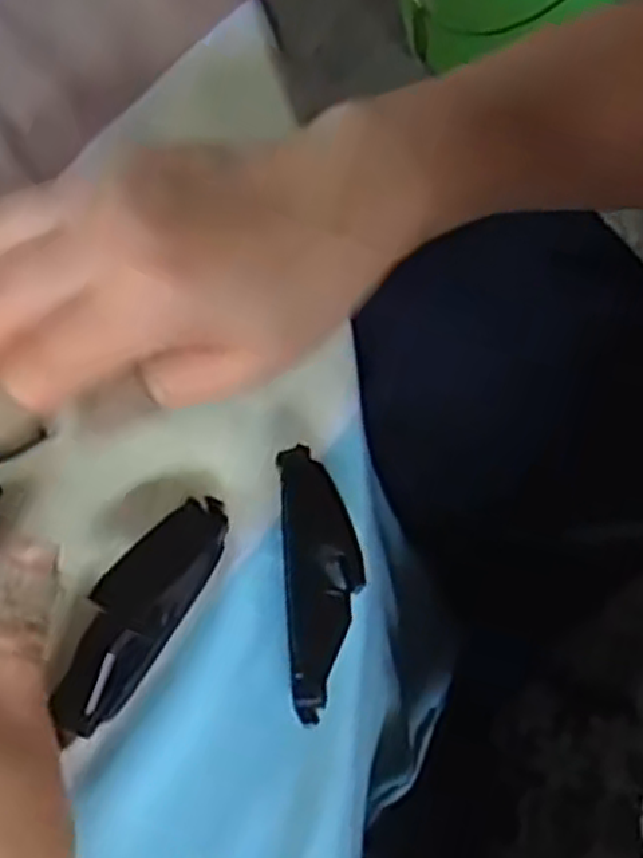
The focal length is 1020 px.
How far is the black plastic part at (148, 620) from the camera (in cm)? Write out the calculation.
Endpoints: (219, 500), (60, 740)
Real span ≈ 8.5 cm
Apparent span = √((219 − 60)² + (740 − 500)²) = 288 px
Depth = focal length × real span / apparent span = 1020 × 8.5 / 288 = 30.1 cm
